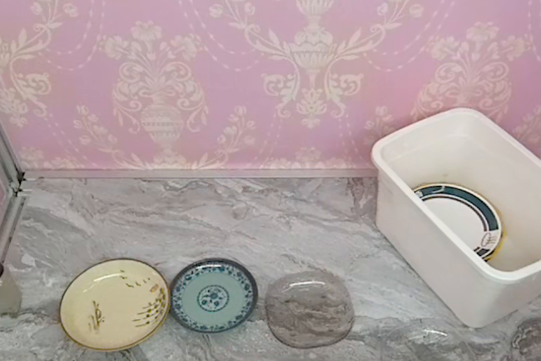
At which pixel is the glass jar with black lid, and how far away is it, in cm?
(2, 297), 98.3 cm
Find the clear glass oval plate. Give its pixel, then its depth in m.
(315, 309), 1.045 m
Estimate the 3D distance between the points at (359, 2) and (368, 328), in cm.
52.4
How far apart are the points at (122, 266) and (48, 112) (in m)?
0.343
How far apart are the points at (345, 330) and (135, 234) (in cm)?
43.0
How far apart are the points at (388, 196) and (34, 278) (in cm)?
62.9
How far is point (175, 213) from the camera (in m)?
1.180
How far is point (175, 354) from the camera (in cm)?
98.7
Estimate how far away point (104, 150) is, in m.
1.233
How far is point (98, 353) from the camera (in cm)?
99.2
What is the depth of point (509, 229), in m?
1.130
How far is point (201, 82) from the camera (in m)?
1.105
